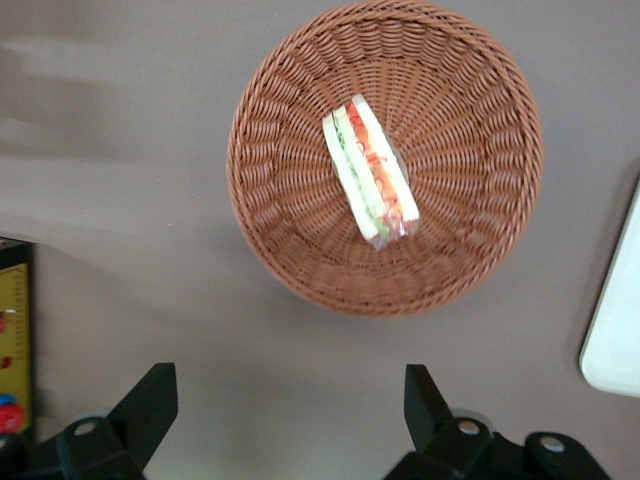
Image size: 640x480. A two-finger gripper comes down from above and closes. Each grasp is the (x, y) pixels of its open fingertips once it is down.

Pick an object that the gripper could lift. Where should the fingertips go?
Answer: [[326, 195], [413, 141]]

